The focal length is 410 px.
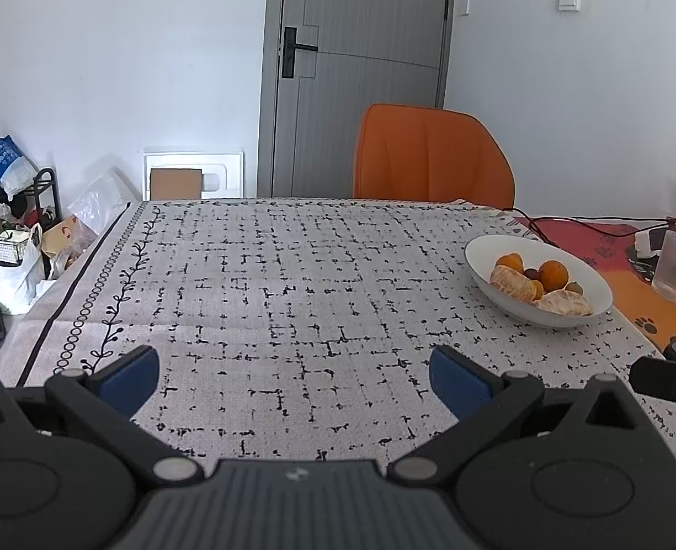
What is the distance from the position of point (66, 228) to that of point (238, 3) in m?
1.25

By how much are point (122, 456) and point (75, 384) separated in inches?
1.15

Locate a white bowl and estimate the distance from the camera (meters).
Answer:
(490, 255), 0.517 meters

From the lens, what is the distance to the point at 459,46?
162.5cm

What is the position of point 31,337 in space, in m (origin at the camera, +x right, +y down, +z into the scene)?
(-0.276, 0.062, 0.295)

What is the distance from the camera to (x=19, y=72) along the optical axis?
4.184 ft

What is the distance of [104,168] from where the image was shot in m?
1.63

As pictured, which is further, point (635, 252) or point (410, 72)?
point (410, 72)

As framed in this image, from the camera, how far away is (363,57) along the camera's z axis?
166.5 cm

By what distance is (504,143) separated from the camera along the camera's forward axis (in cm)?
144.0

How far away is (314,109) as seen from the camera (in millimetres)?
1733

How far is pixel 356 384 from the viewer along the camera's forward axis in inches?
12.66

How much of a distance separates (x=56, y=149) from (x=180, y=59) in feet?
2.38

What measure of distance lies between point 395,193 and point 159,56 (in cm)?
126.7

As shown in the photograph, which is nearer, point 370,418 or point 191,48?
point 370,418

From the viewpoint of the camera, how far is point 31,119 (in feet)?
4.60

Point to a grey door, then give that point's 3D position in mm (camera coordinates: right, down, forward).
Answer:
(367,37), at (154, -1059, 1624)

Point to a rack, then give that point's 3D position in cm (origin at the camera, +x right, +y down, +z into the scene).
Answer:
(56, 194), at (-134.0, -37.5, 159.9)

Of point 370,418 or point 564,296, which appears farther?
point 564,296

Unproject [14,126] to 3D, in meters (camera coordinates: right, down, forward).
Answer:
(-1.508, -0.687, 1.387)
